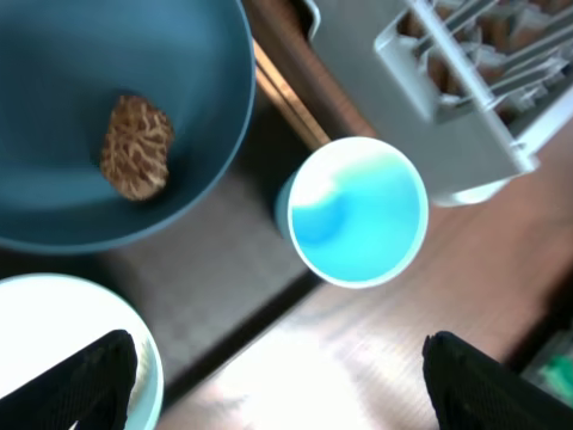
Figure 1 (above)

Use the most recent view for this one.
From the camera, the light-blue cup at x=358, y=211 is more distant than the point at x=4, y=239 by 7.4 centimetres.
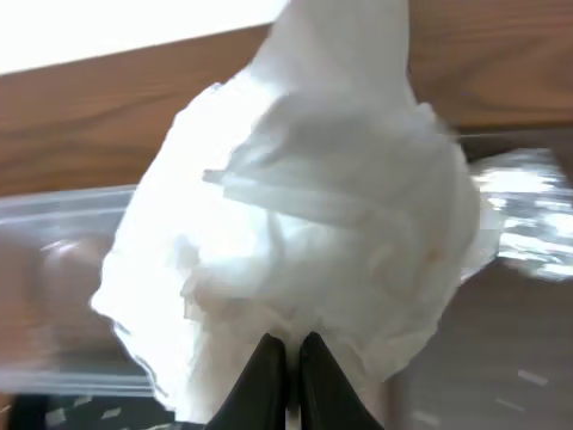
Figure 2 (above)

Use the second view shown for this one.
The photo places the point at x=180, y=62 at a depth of 41.2 centimetres.
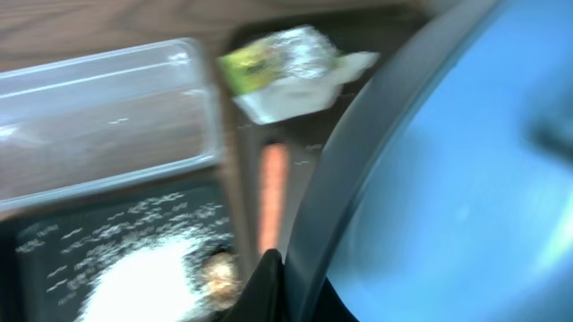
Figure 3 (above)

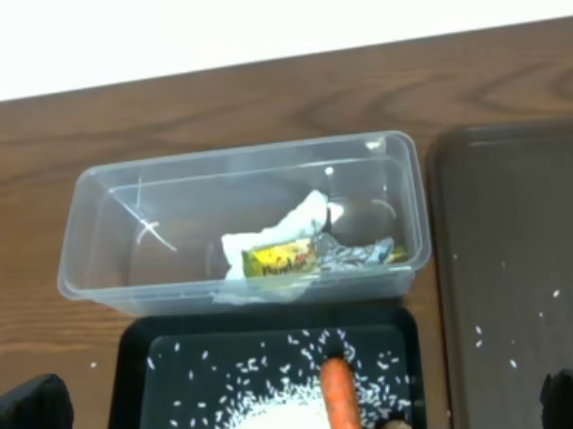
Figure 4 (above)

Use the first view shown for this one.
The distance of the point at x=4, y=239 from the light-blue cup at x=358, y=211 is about 20.6 centimetres.
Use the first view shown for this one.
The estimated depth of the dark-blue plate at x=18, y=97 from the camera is 23.5 centimetres.
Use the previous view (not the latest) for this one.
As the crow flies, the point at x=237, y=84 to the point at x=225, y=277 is 24.3 centimetres.
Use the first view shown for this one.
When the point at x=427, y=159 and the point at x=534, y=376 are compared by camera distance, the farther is the point at x=534, y=376.
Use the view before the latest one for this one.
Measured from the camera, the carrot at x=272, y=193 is 35.4 centimetres away.
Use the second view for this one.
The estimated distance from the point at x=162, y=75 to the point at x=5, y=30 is 17.0 centimetres.
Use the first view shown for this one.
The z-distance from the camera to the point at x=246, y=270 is 26.8 centimetres.
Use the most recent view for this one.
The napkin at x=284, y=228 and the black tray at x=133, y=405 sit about 21.7 centimetres from each other.
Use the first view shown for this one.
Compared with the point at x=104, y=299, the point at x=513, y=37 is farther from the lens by 8.5 centimetres.
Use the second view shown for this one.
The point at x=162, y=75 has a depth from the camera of 41.3 centimetres.
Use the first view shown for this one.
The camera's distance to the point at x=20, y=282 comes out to 19.7 centimetres.
